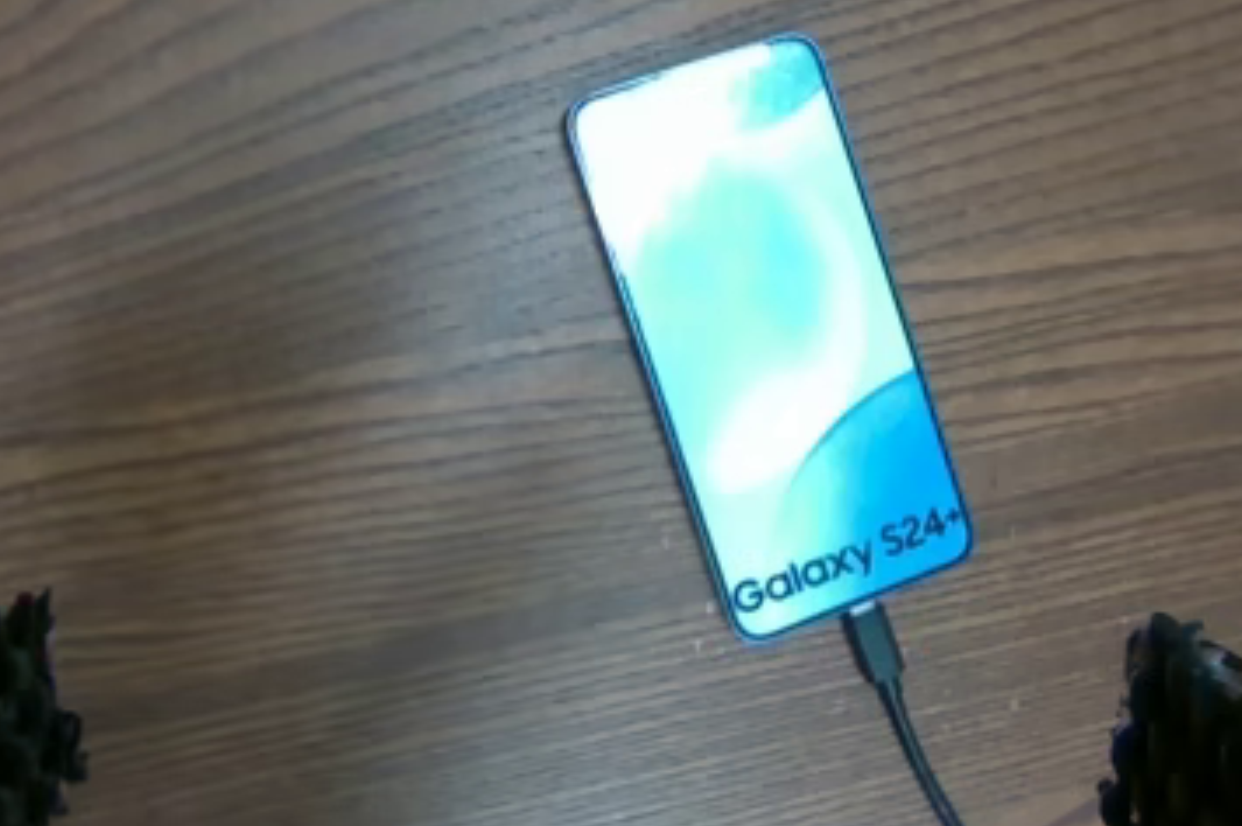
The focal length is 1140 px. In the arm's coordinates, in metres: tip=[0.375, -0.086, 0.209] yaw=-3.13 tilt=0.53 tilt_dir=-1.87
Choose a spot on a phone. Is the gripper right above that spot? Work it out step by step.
Phone: at (708, 141)
Going straight down, the gripper lands at: (452, 449)
Offset right in the image ~ 0.069 m
Offset up in the image ~ 0.084 m
Image right, in the arm's axes = (cos(yaw), sin(yaw)) = (cos(-3.13), sin(-3.13)) = (-1.000, -0.012)
Image up, in the arm's axes = (-sin(yaw), cos(yaw)) = (0.012, -1.000)
Move = offset right * image right + offset up * image up = 0.069 * (-1.000, -0.012) + 0.084 * (0.012, -1.000) = (-0.068, -0.085) m
New position = tip + move = (0.375, -0.086) + (-0.068, -0.085) = (0.307, -0.171) m
Distance to move = sqrt((-0.068)**2 + (-0.085)**2) = 0.109 m
Lined up (within 0.02 m)? 0.109 >= 0.02, so no
